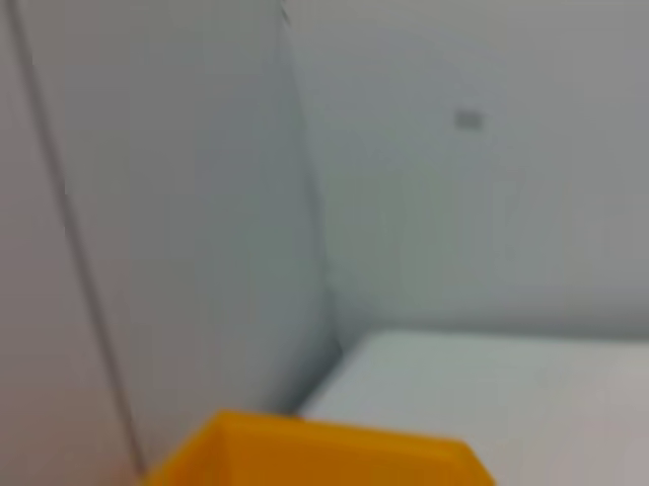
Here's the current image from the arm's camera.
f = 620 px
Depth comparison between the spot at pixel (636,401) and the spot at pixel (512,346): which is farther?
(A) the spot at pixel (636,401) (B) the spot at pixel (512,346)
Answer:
(B) the spot at pixel (512,346)
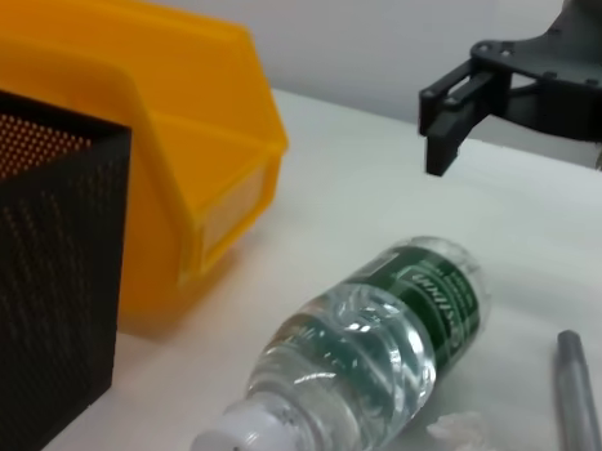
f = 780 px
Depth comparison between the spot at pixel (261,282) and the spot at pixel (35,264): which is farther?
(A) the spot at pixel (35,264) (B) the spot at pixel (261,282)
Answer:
(B) the spot at pixel (261,282)
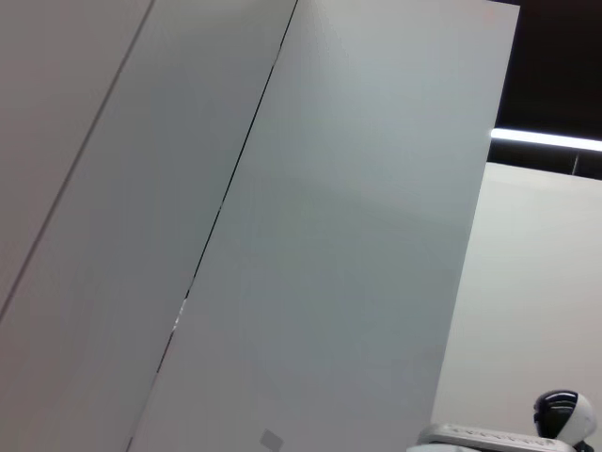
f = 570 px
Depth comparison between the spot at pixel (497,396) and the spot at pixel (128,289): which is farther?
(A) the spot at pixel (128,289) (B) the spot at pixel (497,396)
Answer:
(B) the spot at pixel (497,396)
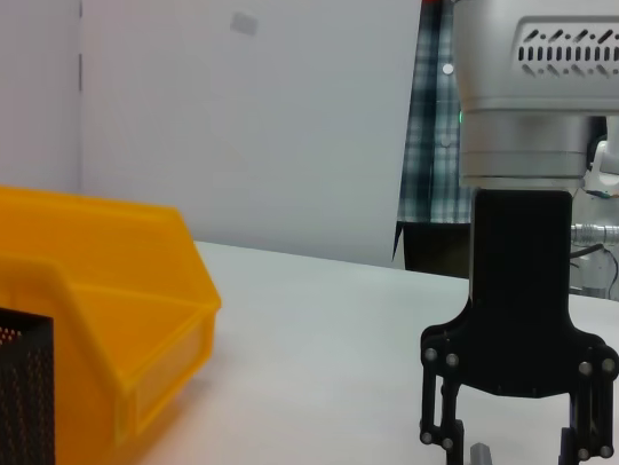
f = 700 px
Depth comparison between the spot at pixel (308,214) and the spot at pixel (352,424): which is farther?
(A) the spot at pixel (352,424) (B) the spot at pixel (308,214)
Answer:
(B) the spot at pixel (308,214)
